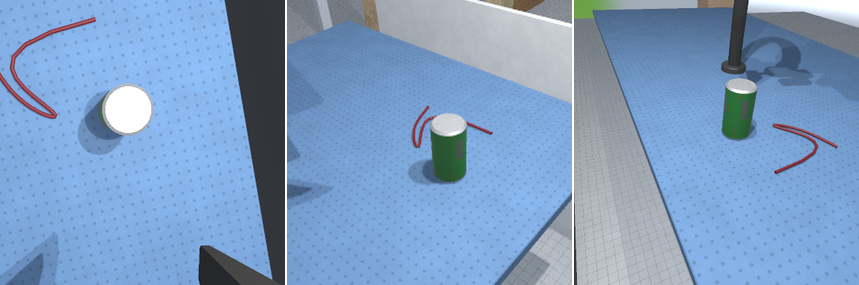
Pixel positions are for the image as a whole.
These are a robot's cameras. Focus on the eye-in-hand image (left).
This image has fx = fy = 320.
What tool-frame translation puts the tip on the can? In inches, please. Format: JSON Count right and up and forward as positive. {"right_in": 1.6, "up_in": 2.6, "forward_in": 10.4}
